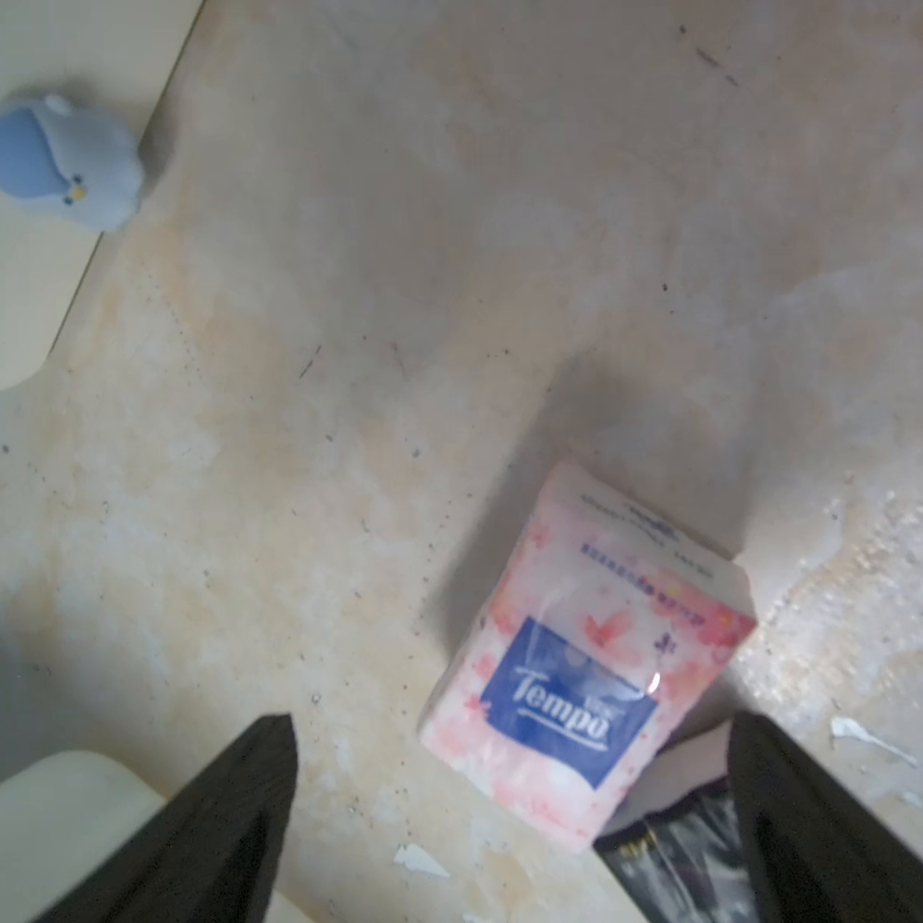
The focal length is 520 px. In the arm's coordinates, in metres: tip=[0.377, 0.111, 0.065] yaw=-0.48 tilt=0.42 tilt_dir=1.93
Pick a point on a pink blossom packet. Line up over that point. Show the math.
Pink blossom packet: pixel (590, 663)
Going straight down, the gripper lands at: (527, 665)
Gap right in the picture ≈ 0.014 m
Gap up in the picture ≈ 0.003 m
Picture right, in the arm's axes = (cos(yaw), sin(yaw)) = (cos(-0.48), sin(-0.48)) = (0.887, -0.462)
Picture up, in the arm's axes = (-sin(yaw), cos(yaw)) = (0.462, 0.887)
Move = gap right * picture right + gap up * picture up = 0.014 * (0.887, -0.462) + 0.003 * (0.462, 0.887) = (0.014, -0.004) m
New position = tip + move = (0.377, 0.111) + (0.014, -0.004) = (0.391, 0.107) m
Length of the move = sqrt(0.014^2 + (-0.004)^2) = 0.015 m
Lined up before moving (within 0.02 m)? 0.015 < 0.02, so yes
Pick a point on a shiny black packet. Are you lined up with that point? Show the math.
Shiny black packet: pixel (678, 863)
Going straight down, the gripper lands at: (527, 665)
Gap right in the picture ≈ 0.036 m
Gap up in the picture ≈ -0.045 m
Picture right, in the arm's axes = (cos(yaw), sin(yaw)) = (cos(-0.48), sin(-0.48)) = (0.887, -0.462)
Picture up, in the arm's axes = (-sin(yaw), cos(yaw)) = (0.462, 0.887)
Move = gap right * picture right + gap up * picture up = 0.036 * (0.887, -0.462) + (-0.045) * (0.462, 0.887) = (0.011, -0.057) m
New position = tip + move = (0.377, 0.111) + (0.011, -0.057) = (0.388, 0.054) m
Length of the move = sqrt(0.011^2 + (-0.057)^2) = 0.058 m
Lined up (within 0.02 m)? 0.058 >= 0.02, so no
